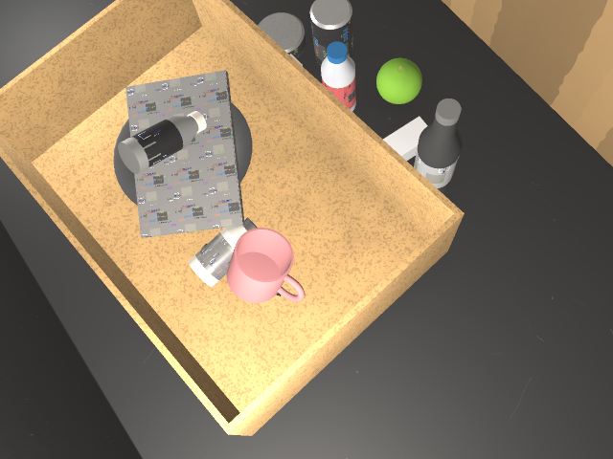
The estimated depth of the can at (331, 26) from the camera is 97.8 cm.
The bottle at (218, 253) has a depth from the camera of 93.6 cm.
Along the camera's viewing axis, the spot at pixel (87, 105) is 107.9 cm out.
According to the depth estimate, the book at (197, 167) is 95.1 cm from the camera.
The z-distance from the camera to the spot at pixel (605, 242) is 95.7 cm.
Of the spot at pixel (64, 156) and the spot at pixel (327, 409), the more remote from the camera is the spot at pixel (64, 156).
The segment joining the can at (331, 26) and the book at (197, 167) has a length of 30.0 cm.
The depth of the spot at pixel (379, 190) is 99.8 cm.
